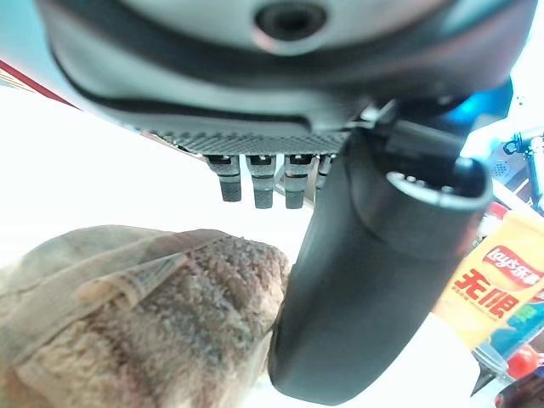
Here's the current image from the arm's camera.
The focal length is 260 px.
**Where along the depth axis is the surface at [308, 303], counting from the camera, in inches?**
2.7 in

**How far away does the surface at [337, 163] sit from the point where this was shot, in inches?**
2.4 in

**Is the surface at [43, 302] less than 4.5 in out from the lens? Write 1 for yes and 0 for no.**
1

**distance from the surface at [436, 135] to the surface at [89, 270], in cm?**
9.7 cm

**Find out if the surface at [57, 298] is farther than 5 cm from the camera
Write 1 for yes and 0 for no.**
1

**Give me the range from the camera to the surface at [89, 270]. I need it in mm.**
76 mm

